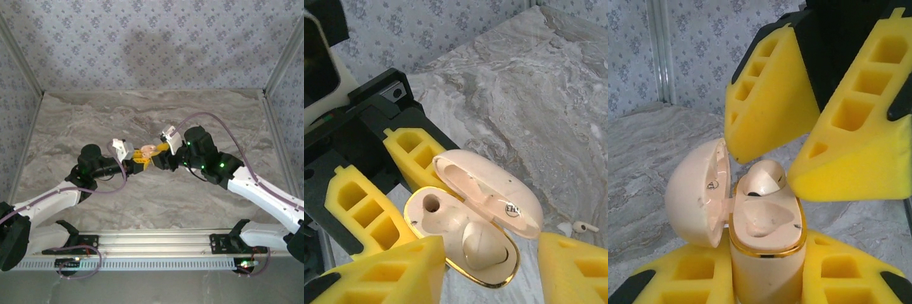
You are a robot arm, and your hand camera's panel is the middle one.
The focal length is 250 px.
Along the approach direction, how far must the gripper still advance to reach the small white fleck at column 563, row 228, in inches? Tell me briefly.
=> Still 7.3 in.
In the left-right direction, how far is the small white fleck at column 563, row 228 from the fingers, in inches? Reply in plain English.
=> Roughly 4.0 in right for the small white fleck at column 563, row 228.
